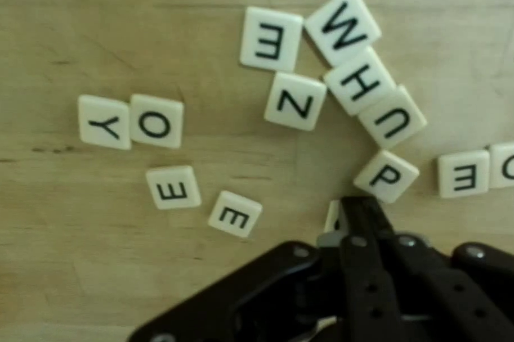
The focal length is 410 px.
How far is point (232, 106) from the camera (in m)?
0.152
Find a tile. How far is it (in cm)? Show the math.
Location: (342, 27)
Edge pixels: (316, 45), (368, 10)
Span in the image = sqrt((368 - 316)^2 + (45 - 10)^2) = 63 px
True span ≈ 1.9 cm
Depth = focal length * true span / span in the image = 410 * 1.9 / 63 = 12.4 cm
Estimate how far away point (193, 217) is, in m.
0.182
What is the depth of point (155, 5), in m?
0.135
